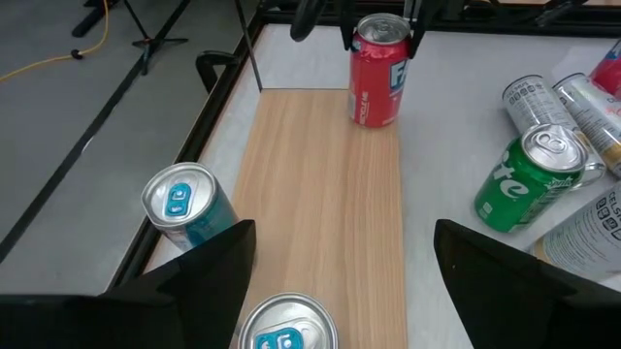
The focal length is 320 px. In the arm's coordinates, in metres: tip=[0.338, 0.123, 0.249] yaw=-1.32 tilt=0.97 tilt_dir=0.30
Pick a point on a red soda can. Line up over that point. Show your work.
Red soda can: at (378, 67)
Spot straight below the gripper: (345, 335)
Error right in the image ≈ 0.049 m
Error up in the image ≈ 0.233 m
Image right, in the arm's axes = (cos(yaw), sin(yaw)) = (cos(-1.32), sin(-1.32)) = (0.248, -0.969)
Image up, in the arm's axes = (-sin(yaw), cos(yaw)) = (0.969, 0.248)
Move = error right × image right + error up × image up = 0.049 × (0.248, -0.969) + 0.233 × (0.969, 0.248) = (0.238, 0.010) m
Target = tip + move = (0.338, 0.123) + (0.238, 0.010) = (0.576, 0.133) m
Length of the move = √(0.238² + 0.010²) = 0.238 m
Lined up before the move (within 0.02 m)? 0.238 ≥ 0.02, so no
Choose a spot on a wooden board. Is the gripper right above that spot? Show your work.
Wooden board: at (317, 189)
Spot straight below the gripper: (345, 335)
Error right in the image ≈ -0.023 m
Error up in the image ≈ 0.156 m
Image right, in the arm's axes = (cos(yaw), sin(yaw)) = (cos(-1.32), sin(-1.32)) = (0.248, -0.969)
Image up, in the arm's axes = (-sin(yaw), cos(yaw)) = (0.969, 0.248)
Move = error right × image right + error up × image up = -0.023 × (0.248, -0.969) + 0.156 × (0.969, 0.248) = (0.145, 0.061) m
Target = tip + move = (0.338, 0.123) + (0.145, 0.061) = (0.483, 0.184) m
Length of the move = √(0.145² + 0.061²) = 0.157 m
Lined up (within 0.02 m)? 0.157 ≥ 0.02, so no
